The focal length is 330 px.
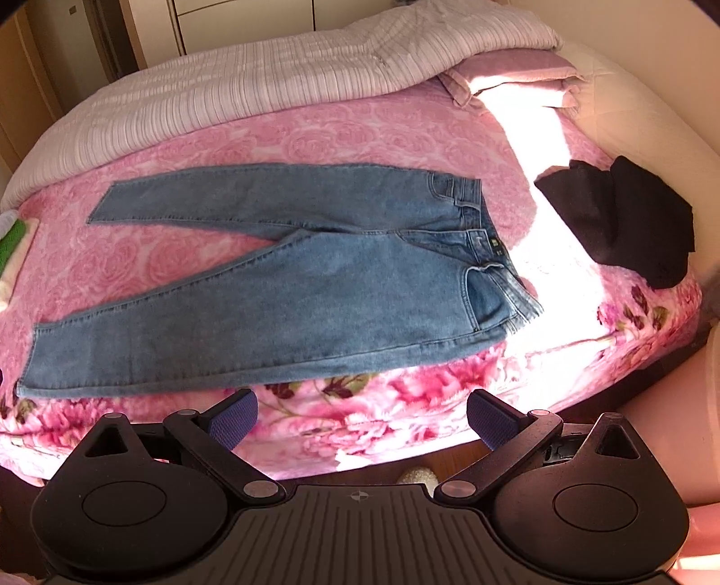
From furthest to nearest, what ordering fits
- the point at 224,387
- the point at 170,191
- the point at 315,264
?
the point at 170,191, the point at 315,264, the point at 224,387

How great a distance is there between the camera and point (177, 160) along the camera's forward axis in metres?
0.645

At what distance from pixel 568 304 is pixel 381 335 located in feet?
0.958

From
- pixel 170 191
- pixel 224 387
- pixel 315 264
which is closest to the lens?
pixel 224 387

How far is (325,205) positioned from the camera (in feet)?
1.807

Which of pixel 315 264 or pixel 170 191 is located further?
pixel 170 191

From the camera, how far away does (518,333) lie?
431 mm

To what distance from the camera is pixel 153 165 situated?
64.4 centimetres

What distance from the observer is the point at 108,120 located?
25.24 inches

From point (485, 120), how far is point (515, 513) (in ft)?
2.972

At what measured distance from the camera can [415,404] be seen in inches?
15.79

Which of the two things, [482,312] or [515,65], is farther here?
[515,65]

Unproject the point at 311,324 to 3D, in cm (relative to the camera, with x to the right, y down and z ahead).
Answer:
(-6.5, 0.9, 43.4)

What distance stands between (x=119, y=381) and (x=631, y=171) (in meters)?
1.012

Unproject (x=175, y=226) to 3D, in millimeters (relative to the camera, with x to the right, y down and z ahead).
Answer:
(-342, -166, 534)

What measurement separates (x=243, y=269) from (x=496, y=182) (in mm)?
500

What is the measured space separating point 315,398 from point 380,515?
355 millimetres

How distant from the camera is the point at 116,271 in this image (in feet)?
1.584

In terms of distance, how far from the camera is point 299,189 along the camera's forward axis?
574mm

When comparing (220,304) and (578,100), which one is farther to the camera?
(578,100)

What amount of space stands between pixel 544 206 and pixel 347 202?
0.379 meters

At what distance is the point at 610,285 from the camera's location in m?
0.452

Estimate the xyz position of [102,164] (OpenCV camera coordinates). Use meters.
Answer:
(-0.760, -0.446, 0.690)
